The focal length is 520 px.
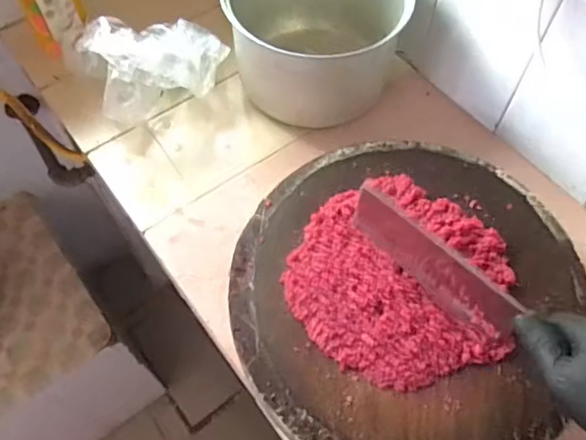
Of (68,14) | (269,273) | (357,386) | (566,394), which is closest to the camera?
(566,394)

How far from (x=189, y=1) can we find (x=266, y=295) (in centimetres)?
65.1

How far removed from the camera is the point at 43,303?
38.09 inches

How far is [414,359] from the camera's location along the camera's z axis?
0.502 meters

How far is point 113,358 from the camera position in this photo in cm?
132.4

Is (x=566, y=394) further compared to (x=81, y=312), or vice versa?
(x=81, y=312)

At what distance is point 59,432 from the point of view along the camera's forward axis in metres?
1.323

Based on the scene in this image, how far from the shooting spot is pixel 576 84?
57.0 cm

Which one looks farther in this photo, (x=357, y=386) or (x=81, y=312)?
(x=81, y=312)

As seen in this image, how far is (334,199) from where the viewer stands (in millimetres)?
585

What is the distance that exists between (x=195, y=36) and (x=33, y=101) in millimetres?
406

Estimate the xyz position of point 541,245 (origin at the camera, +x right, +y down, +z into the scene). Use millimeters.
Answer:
(272, 27, 572)

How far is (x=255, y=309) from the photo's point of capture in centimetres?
52.9

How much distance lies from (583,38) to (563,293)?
0.868ft

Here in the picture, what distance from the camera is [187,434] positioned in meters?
1.266

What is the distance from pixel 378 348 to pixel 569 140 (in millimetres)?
342

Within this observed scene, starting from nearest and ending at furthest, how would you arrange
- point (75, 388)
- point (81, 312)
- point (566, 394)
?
point (566, 394) < point (81, 312) < point (75, 388)

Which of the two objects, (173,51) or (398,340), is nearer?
(398,340)

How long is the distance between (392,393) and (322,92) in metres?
0.364

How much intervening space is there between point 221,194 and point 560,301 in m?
0.405

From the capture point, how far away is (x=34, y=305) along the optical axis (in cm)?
96.7

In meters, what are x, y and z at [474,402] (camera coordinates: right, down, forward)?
(0.170, 0.171, 0.487)

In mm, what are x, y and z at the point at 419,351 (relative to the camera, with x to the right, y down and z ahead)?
(122, 127, 504)
